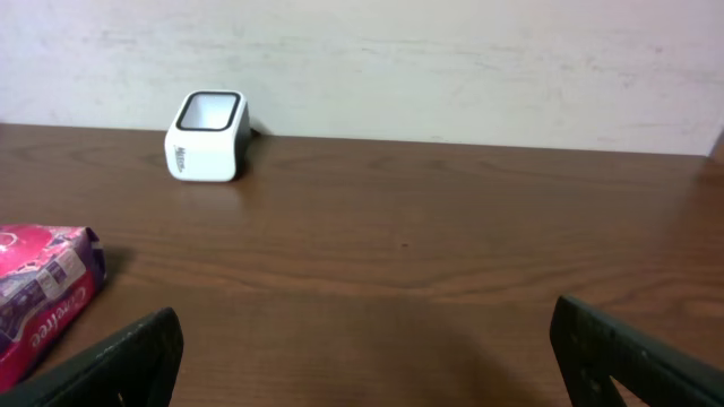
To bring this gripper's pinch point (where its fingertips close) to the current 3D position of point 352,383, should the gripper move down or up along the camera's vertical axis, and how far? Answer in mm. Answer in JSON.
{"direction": "down", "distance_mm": 90}

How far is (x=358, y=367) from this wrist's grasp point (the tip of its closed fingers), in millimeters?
186

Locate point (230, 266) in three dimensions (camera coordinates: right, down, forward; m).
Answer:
(-0.121, 0.060, 0.344)

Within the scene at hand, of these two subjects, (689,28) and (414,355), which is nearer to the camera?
(414,355)

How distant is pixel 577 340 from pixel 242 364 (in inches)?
9.29

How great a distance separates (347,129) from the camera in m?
0.595

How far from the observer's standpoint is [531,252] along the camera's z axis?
37.3cm

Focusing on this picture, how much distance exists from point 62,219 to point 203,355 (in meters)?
0.267

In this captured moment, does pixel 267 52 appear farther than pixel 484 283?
Yes

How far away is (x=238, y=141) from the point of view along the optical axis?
0.476 m

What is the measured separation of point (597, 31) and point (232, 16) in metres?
0.508

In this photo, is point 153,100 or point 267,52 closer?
point 267,52

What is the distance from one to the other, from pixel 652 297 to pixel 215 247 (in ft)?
1.346

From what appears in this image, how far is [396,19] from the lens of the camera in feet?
1.659

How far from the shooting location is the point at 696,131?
22.30 inches

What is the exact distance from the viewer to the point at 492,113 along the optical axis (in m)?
0.569

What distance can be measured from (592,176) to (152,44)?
0.670m

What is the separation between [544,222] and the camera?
1.376 feet

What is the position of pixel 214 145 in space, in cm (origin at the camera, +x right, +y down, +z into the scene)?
(-17.6, -6.9, 44.6)

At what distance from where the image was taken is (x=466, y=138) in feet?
1.945

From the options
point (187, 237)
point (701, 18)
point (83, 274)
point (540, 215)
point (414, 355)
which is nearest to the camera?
point (414, 355)

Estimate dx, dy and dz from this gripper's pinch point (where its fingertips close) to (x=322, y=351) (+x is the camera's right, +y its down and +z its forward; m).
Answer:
(-0.026, 0.076, 0.177)

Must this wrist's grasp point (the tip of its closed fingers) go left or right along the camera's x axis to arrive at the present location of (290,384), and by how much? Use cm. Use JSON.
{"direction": "left", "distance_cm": 4.6}

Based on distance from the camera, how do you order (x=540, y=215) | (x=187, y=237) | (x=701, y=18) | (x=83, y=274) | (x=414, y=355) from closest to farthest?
(x=414, y=355) < (x=83, y=274) < (x=187, y=237) < (x=540, y=215) < (x=701, y=18)

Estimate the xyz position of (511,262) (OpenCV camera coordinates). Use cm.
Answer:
(15.0, 6.0, 35.9)

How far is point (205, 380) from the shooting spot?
249 millimetres

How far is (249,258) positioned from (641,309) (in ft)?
1.163
